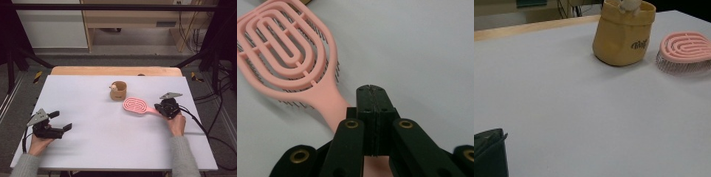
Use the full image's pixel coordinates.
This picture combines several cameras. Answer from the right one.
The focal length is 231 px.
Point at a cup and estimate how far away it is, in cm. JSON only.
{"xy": [623, 33], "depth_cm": 30.4}
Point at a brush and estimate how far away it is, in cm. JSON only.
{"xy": [686, 51], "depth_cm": 34.3}
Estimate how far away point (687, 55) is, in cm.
33.3
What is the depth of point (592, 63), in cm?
33.7
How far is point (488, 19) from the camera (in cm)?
198.8
